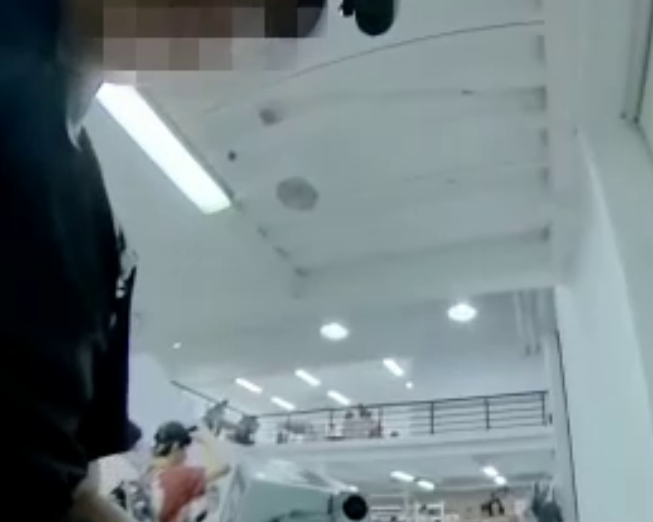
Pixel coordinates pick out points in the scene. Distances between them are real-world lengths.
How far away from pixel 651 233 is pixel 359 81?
1.41 m

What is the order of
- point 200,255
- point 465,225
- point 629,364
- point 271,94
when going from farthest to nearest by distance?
1. point 200,255
2. point 465,225
3. point 271,94
4. point 629,364

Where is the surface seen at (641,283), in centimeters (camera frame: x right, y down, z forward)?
(84.0, 0.2, 82.4)

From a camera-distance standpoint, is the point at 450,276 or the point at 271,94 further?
the point at 450,276

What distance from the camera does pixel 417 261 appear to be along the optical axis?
266.4cm

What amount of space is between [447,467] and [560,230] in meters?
2.51

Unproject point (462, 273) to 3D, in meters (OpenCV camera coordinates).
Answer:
(0.865, 0.053, 2.441)

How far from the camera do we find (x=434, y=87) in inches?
69.58

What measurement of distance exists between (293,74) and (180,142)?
1.850ft

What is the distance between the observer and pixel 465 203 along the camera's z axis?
7.388ft

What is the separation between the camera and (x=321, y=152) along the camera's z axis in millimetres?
2185

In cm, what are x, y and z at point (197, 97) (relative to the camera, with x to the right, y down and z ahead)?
(-64.8, -80.0, 203.3)

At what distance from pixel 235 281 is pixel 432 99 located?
6.464 ft

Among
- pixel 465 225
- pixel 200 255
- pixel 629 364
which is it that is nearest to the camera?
pixel 629 364

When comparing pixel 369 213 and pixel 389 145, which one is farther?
pixel 369 213

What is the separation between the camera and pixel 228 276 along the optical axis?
122.23 inches

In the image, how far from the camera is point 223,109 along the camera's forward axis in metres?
2.08

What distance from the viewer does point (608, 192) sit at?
1069 mm

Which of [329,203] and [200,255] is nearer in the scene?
[329,203]

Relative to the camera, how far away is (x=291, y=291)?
303.3cm

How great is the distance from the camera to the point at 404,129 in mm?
1983

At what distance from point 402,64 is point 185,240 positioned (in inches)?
72.24

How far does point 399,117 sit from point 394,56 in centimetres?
30.5
